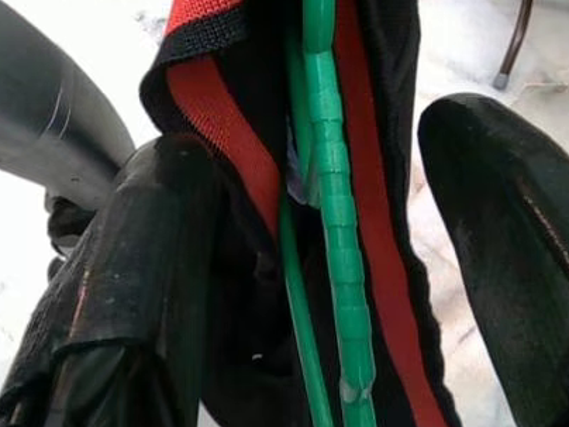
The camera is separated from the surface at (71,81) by 13.9 in.
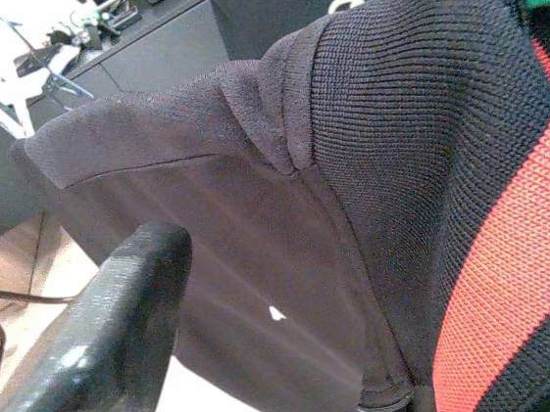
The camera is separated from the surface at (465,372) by 2.6 in.
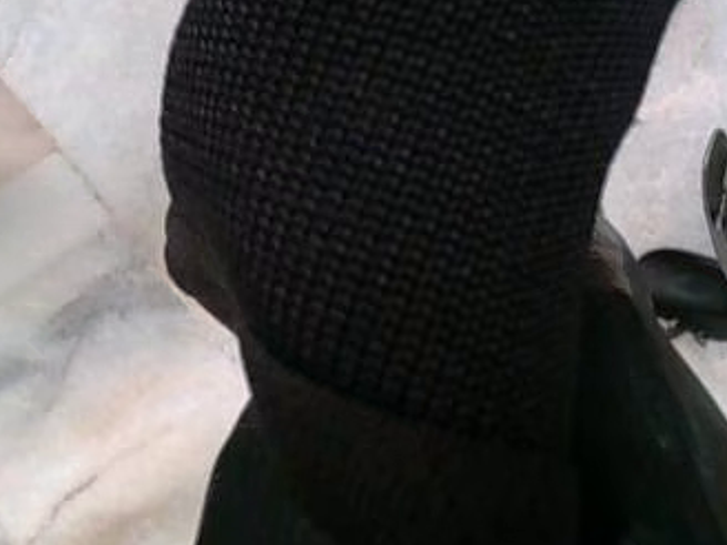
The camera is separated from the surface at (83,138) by 37.5 in.
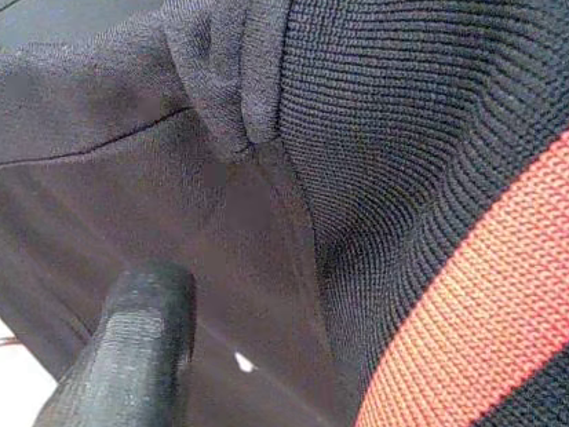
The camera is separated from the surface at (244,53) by 3.4 in.
